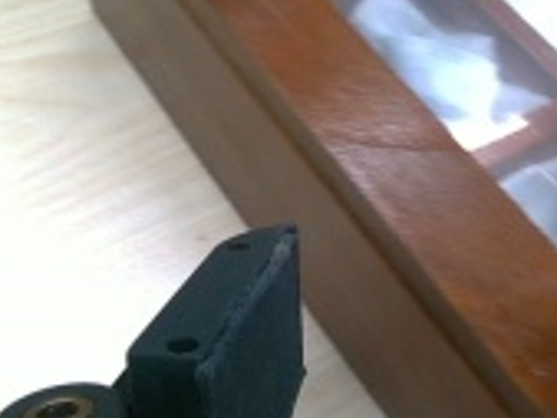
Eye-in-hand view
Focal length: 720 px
Question: How much distance separates the camera from the surface at column 525, row 149 (centimetres)? Format: JSON
Answer: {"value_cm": 14.5}

Question: Has the surface at column 130, row 222 got more than 8 cm of space between it and the camera? Format: JSON
Answer: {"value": true}

Question: Work out how far the surface at column 538, row 57 is from the camera's viewpoint. In centimetres, please. Format: JSON
Answer: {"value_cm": 16.1}

Question: Please report the distance between the lens and the surface at column 265, row 205. In centimetres, please. Format: JSON
Answer: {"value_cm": 17.2}

Question: camera to the surface at column 245, row 51 distance pls
In centimetres, please. Format: JSON
Answer: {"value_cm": 14.6}

Question: Which is at a greater distance from the camera, the surface at column 496, row 182 or the surface at column 192, row 130? Format: JSON
Answer: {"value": "surface at column 192, row 130"}

Question: For the log: distance between the surface at column 496, row 182 and the surface at column 538, row 57 (centimetres)? Format: JSON
Answer: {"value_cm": 5.1}

